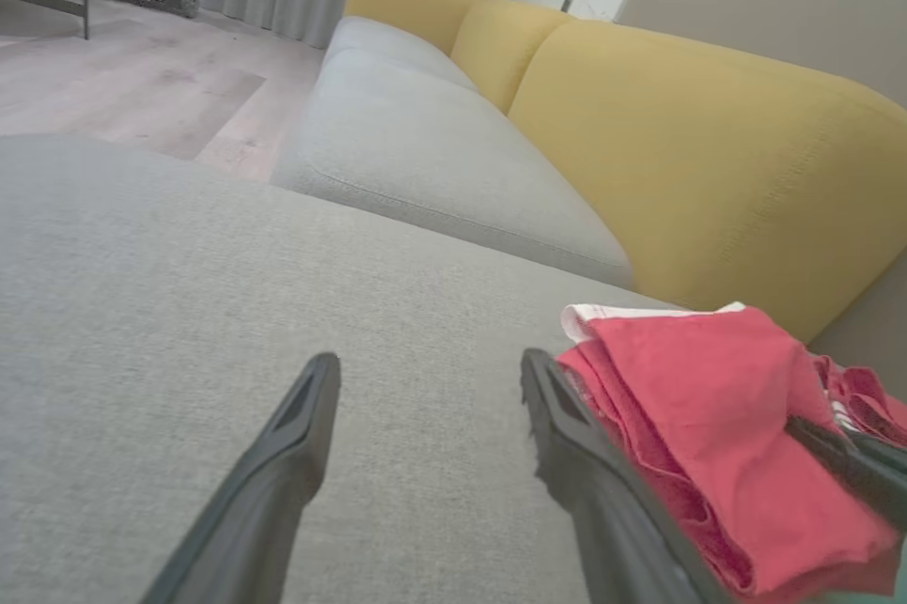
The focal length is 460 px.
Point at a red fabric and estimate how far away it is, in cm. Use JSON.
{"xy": [696, 383], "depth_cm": 23.5}
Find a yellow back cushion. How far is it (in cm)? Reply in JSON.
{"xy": [755, 172], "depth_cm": 61.8}
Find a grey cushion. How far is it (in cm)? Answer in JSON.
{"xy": [404, 148], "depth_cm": 66.3}
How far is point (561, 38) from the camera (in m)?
1.292
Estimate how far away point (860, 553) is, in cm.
19.8
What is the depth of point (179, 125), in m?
1.350
